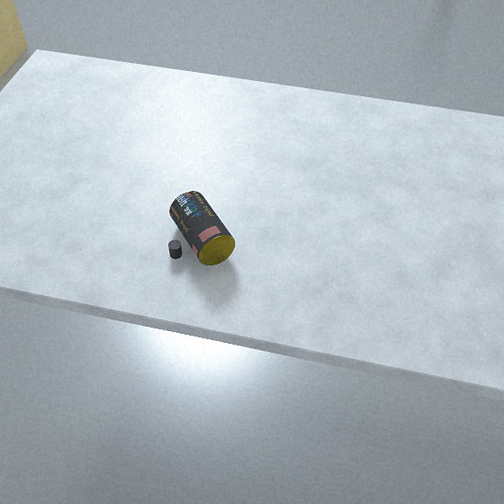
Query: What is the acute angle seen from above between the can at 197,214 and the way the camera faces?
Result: 31°
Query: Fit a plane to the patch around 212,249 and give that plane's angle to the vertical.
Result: 1°
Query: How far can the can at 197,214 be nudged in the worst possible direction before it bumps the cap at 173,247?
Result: 1.0 centimeters
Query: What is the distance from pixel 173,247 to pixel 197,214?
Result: 6.7 centimeters
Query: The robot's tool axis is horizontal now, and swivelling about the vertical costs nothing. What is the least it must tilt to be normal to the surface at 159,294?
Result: 90°
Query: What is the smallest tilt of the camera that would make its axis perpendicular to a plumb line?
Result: 51°
